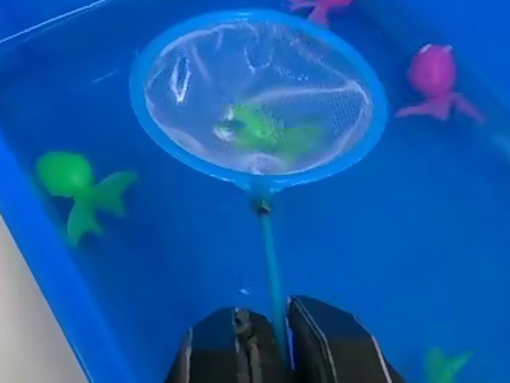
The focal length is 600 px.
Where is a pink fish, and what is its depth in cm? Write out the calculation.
Pixel: (433, 75)
Endpoints: (439, 117), (444, 46)
Size in the image = √((444 - 439)² + (117 - 46)²) = 71 px
Physical size ≈ 2.9 cm
Depth = focal length × physical size / size in the image = 600 × 2.9 / 71 = 24.5 cm
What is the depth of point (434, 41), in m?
0.252
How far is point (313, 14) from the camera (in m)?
0.270
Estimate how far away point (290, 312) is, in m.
0.086
